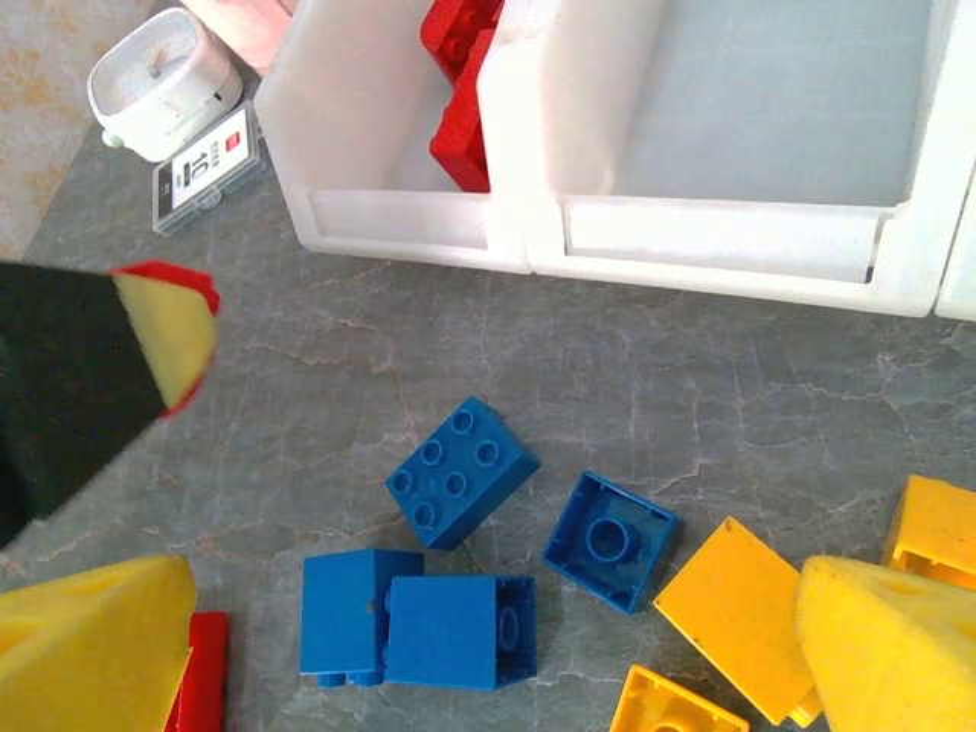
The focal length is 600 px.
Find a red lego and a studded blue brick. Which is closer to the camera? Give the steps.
Red lego: at (199, 708), depth ≈ 23.6 cm
Studded blue brick: at (346, 586), depth ≈ 20.4 cm
Comparison: 20.4 < 23.6
Closer to the camera: studded blue brick
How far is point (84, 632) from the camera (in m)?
0.069
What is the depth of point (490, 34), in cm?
25.3
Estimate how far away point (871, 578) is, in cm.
8.1
